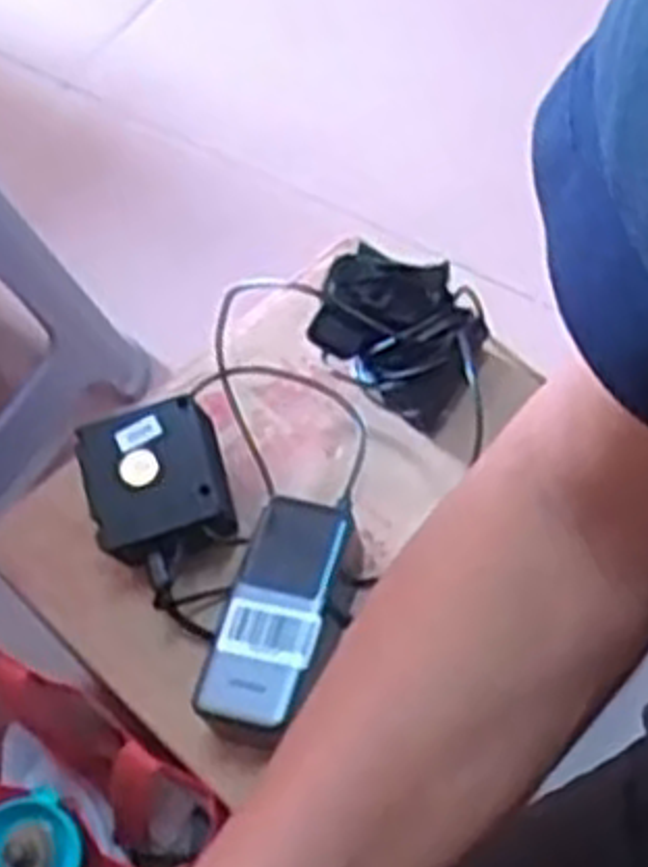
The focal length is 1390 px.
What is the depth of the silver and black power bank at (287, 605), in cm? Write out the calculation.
Edge pixels: (327, 505), (240, 738)
Actual span ≈ 13.5 cm
Span in pixels = sqrt((327 - 240)^2 + (738 - 505)^2) = 249 px
Depth = focal length * actual span / span in pixels = 1390 * 13.5 / 249 = 75.4 cm
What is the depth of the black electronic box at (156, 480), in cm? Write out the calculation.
Edge pixels: (127, 410), (171, 564)
Actual span ≈ 9.3 cm
Span in pixels = sqrt((171 - 127)^2 + (564 - 410)^2) = 160 px
Depth = focal length * actual span / span in pixels = 1390 * 9.3 / 160 = 80.8 cm
